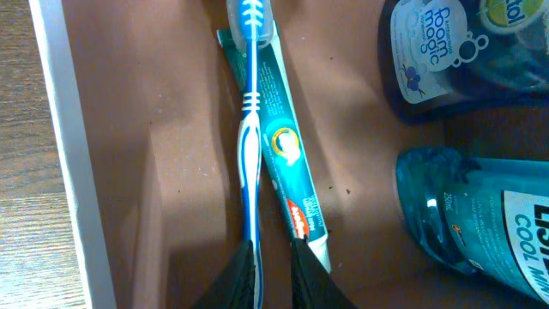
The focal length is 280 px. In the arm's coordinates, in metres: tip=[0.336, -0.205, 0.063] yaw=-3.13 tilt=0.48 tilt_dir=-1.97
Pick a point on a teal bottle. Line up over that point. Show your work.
Teal bottle: at (475, 200)
Spot straight below the gripper: (248, 209)
Gap right in the picture: about 0.098 m
Gap up in the picture: about 0.013 m
Picture right, in the arm's axes = (cos(yaw), sin(yaw)) = (cos(-3.13), sin(-3.13)) = (-1.000, -0.012)
Picture up, in the arm's axes = (-sin(yaw), cos(yaw)) = (0.012, -1.000)
Move = gap right * picture right + gap up * picture up = 0.098 * (-1.000, -0.012) + 0.013 * (0.012, -1.000) = (-0.098, -0.014) m
New position = tip + move = (0.336, -0.205) + (-0.098, -0.014) = (0.238, -0.219) m
Length of the move = sqrt((-0.098)^2 + (-0.014)^2) = 0.099 m
Lined up already (within 0.02 m)? 0.099 >= 0.02, so no
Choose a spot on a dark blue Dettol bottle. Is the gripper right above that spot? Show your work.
Dark blue Dettol bottle: at (464, 51)
Spot straight below the gripper: (248, 209)
Gap right in the picture: about 0.083 m
Gap up in the picture: about 0.078 m
Picture right, in the arm's axes = (cos(yaw), sin(yaw)) = (cos(-3.13), sin(-3.13)) = (-1.000, -0.012)
Picture up, in the arm's axes = (-sin(yaw), cos(yaw)) = (0.012, -1.000)
Move = gap right * picture right + gap up * picture up = 0.083 * (-1.000, -0.012) + 0.078 * (0.012, -1.000) = (-0.082, -0.079) m
New position = tip + move = (0.336, -0.205) + (-0.082, -0.079) = (0.254, -0.284) m
Length of the move = sqrt((-0.082)^2 + (-0.079)^2) = 0.114 m
Lined up (within 0.02 m)? 0.114 >= 0.02, so no
